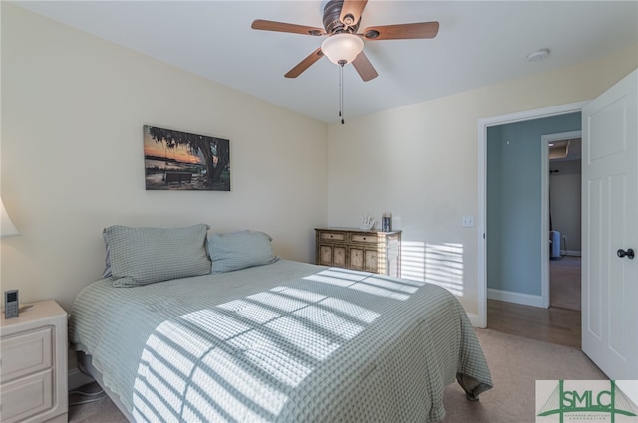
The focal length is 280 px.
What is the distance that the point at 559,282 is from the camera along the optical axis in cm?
473

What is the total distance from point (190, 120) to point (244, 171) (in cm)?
76

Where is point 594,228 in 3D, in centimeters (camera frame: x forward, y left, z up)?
(229, -225, -14)

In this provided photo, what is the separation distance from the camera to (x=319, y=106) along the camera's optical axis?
3600 mm

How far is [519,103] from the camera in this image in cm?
282

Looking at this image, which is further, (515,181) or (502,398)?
(515,181)

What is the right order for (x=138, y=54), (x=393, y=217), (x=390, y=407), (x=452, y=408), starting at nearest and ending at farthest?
(x=390, y=407)
(x=452, y=408)
(x=138, y=54)
(x=393, y=217)

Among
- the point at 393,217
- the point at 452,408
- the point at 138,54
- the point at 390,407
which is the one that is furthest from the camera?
the point at 393,217

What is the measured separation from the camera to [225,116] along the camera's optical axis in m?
2.99

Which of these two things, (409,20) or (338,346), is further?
(409,20)

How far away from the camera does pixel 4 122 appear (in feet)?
5.82

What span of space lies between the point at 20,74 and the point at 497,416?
3.70m

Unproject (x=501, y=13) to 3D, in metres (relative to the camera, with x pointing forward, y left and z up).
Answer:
(1.86, -1.21, 1.31)

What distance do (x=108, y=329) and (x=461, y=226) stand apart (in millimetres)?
3224

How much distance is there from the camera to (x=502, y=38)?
213 centimetres

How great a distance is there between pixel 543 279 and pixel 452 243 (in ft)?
4.89

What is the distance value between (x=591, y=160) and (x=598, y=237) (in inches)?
25.5

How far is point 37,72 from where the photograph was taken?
1.89 meters

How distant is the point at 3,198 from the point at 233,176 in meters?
1.71

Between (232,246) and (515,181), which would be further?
(515,181)

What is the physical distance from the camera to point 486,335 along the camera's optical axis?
2.80 meters

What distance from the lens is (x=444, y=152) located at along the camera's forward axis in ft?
10.8

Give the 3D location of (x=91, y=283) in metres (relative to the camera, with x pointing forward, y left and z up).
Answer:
(2.11, 1.71, -0.54)
